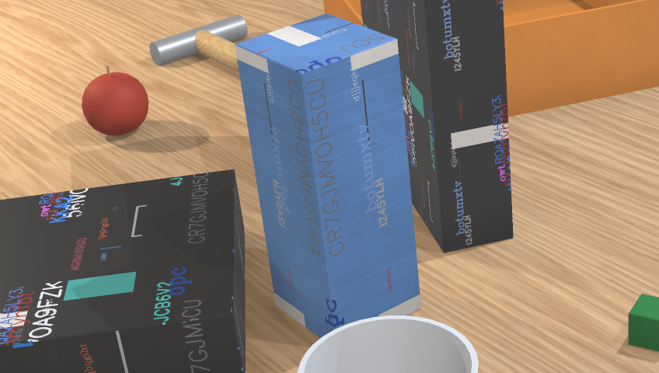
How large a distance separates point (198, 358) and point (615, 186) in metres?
0.375

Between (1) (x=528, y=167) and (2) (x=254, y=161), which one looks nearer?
(2) (x=254, y=161)

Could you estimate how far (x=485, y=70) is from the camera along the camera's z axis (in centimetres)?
78.9

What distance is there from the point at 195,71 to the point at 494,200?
495 millimetres

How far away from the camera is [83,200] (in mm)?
865

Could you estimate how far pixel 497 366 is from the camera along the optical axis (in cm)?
71.9

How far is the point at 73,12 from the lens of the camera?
1471mm

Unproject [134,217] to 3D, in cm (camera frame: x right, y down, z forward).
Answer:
(-14.0, 2.2, 83.3)

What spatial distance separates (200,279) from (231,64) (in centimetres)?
49.9

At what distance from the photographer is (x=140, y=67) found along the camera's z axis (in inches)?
49.71

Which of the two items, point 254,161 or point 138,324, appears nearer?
point 138,324

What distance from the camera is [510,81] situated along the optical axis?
1.029 meters

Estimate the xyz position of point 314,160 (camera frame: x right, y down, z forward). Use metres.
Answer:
(-0.009, -0.016, 0.689)

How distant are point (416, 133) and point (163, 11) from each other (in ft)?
2.171

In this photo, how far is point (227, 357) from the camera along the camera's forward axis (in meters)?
0.718

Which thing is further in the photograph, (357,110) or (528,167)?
(528,167)

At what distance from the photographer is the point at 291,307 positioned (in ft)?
2.584
